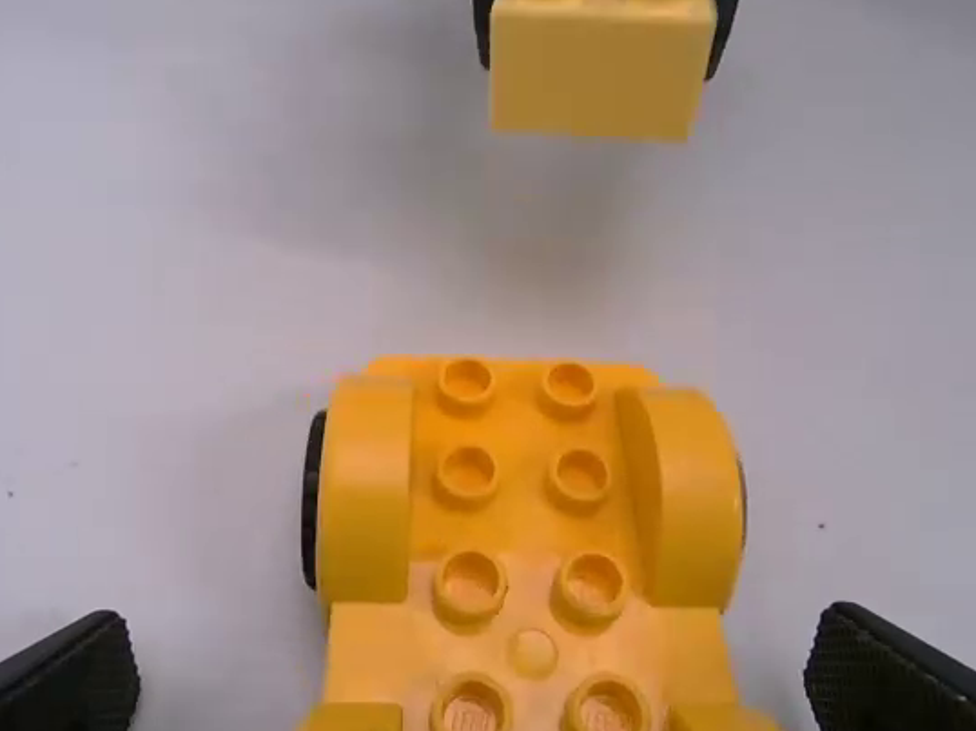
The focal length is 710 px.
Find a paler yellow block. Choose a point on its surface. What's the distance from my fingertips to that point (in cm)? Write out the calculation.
Where the fingertips would meet: at (474, 646), depth: about 9.5 cm
Paler yellow block: at (603, 29), depth: about 10.3 cm
Ahead = object depth - fingertip depth = 10.3 - 9.5 = 0.8 cm
Right of the fingertips: about 1.9 cm
Down from the fingertips: about -8.7 cm
Distance = sqrt(ahead^2 + right^2 + down^2) = sqrt(0.8^2 + 1.9^2 + (-8.7)^2) = 8.9 cm
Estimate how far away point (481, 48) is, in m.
0.125
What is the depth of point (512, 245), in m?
0.166
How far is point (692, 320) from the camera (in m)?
0.156
